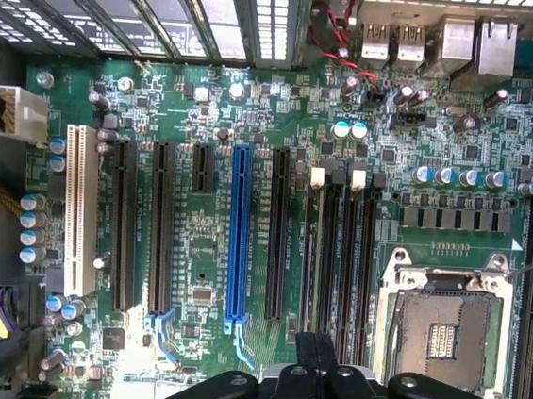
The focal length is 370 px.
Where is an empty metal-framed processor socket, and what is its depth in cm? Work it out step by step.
Pixel: (446, 325)
Endpoints: (376, 318), (509, 328)
Size in pixels = √((509 - 376)² + (328 - 318)²) = 133 px
Real size ≈ 7.8 cm
Depth = focal length × real size / size in pixels = 370 × 7.8 / 133 = 21.7 cm
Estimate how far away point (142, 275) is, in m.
0.20
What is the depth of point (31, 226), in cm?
19.0
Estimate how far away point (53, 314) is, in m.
0.19
